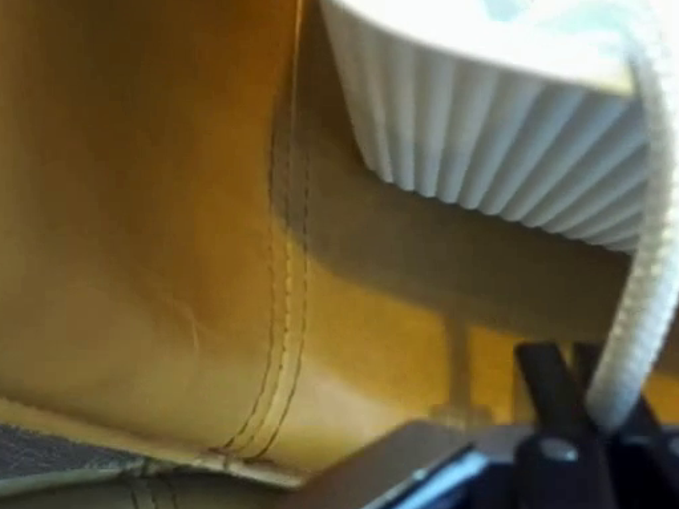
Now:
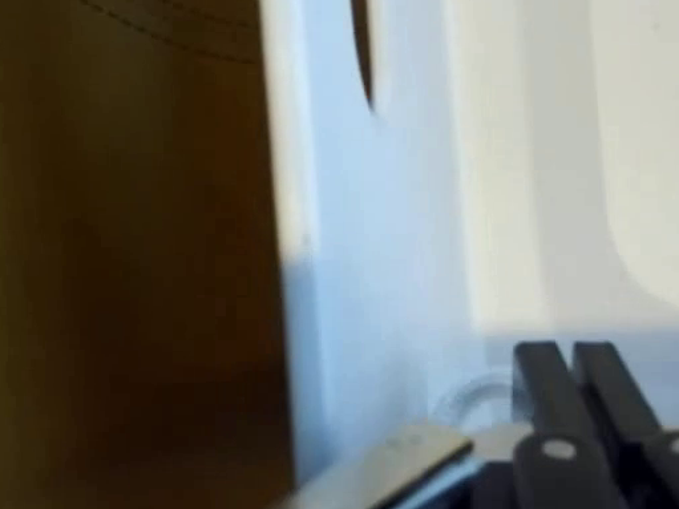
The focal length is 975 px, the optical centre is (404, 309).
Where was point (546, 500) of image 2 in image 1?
on the gripper
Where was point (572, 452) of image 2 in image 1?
on the gripper
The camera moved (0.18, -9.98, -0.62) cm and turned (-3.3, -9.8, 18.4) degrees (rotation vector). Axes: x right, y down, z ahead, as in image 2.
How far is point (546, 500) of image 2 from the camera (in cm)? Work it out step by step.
Same point in image 1: it moves with the camera, so can't triangulate
Estimated depth ≈ 11.1 cm
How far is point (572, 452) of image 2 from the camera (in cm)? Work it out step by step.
Same point in image 1: it moves with the camera, so can't triangulate
Estimated depth ≈ 12.5 cm
